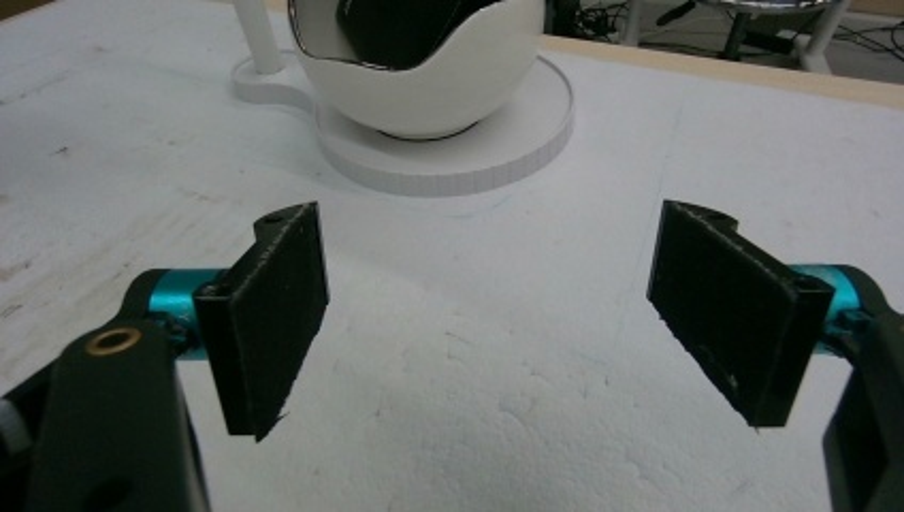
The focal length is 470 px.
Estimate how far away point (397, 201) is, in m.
0.253
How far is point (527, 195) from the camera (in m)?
0.250
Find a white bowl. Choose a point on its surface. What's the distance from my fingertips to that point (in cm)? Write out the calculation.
Where the fingertips would meet: at (488, 282), depth: about 11.2 cm
White bowl: at (423, 101), depth: about 22.2 cm
Ahead = object depth - fingertip depth = 22.2 - 11.2 = 11.0 cm
Right of the fingertips: about -2.2 cm
Down from the fingertips: about -8.0 cm
Straight-line distance = sqrt(ahead^2 + right^2 + down^2) = sqrt(11.0^2 + (-2.2)^2 + (-8.0)^2) = 13.8 cm
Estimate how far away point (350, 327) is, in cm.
19.9
